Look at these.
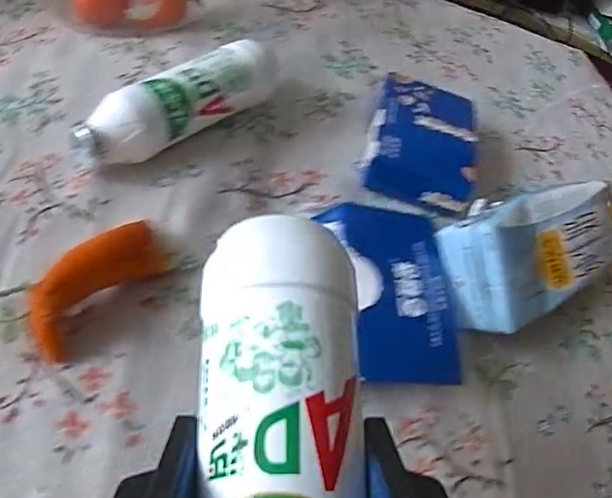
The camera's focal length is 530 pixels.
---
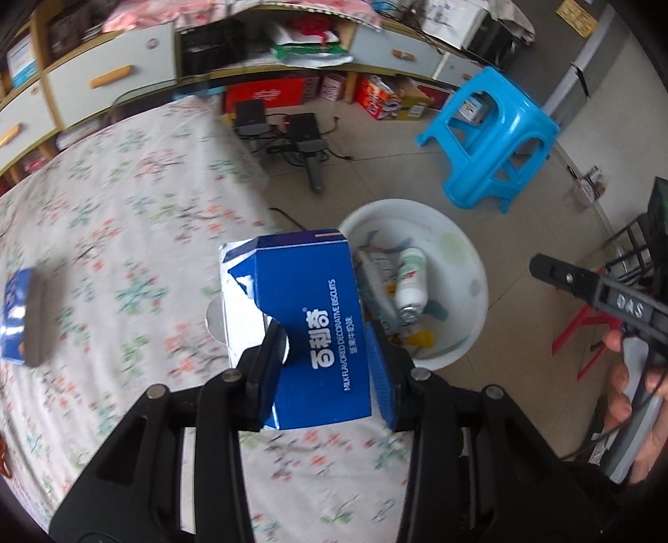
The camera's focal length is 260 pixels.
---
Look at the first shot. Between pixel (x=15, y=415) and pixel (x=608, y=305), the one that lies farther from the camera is pixel (x=608, y=305).
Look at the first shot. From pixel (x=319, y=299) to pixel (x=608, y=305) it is 9.9 inches.
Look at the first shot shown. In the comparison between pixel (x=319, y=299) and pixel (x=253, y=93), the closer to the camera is pixel (x=319, y=299).
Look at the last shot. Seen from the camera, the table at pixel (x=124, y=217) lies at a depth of 7.4 inches.
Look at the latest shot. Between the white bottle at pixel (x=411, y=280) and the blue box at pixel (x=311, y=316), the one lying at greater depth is the white bottle.
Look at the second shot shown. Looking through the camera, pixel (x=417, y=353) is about 11.2 inches away.
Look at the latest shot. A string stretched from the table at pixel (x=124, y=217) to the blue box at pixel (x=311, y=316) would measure 8.2 inches.
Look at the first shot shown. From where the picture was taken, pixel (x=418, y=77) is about 14.5 inches away.
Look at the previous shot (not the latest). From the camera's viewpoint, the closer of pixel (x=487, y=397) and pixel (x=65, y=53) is pixel (x=487, y=397).
